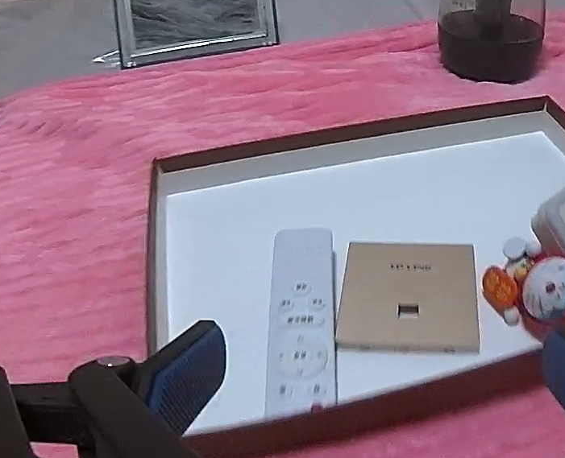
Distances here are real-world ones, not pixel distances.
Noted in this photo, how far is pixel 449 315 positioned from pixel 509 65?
37.8cm

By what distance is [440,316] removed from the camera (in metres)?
0.352

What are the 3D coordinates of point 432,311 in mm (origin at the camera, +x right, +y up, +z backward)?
(90, -51, -355)

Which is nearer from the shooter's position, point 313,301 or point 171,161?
point 313,301

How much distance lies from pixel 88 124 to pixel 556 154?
0.450m

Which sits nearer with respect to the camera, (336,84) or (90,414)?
(90,414)

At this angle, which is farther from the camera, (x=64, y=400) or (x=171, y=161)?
(x=171, y=161)

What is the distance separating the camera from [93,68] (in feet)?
2.481

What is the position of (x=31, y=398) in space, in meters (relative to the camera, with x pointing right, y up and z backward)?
(-0.045, -0.030, -0.097)

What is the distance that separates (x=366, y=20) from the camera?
0.819 meters

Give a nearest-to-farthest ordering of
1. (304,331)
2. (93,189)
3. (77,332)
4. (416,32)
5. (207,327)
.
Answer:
1. (207,327)
2. (304,331)
3. (77,332)
4. (93,189)
5. (416,32)

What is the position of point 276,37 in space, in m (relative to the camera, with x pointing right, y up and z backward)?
(-0.013, 0.253, -0.769)

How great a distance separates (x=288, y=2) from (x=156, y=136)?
18.40 inches

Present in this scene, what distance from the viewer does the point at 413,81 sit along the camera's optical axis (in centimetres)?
62.8

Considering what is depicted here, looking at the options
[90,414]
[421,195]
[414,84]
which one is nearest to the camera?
[90,414]

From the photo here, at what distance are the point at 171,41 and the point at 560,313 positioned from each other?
60.7 centimetres

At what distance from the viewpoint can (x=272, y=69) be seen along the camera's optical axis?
0.662 m

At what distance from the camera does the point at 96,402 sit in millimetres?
88

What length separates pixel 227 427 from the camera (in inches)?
11.06

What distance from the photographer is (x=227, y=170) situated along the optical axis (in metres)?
0.480

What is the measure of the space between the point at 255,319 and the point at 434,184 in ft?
0.600

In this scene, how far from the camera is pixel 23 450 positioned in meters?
0.075

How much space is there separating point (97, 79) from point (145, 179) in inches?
9.46
